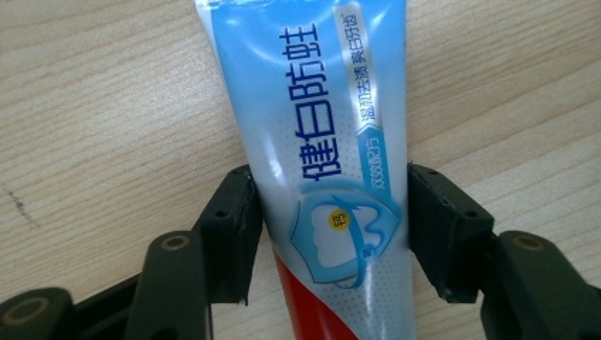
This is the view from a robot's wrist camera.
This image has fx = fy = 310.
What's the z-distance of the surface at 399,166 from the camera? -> 7.7 centimeters
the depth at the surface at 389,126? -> 7.5 centimeters
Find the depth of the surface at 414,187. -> 8.3 centimeters
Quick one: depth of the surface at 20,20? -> 9.6 centimeters
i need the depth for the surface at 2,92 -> 10.2 centimeters
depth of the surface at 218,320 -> 12.4 centimeters
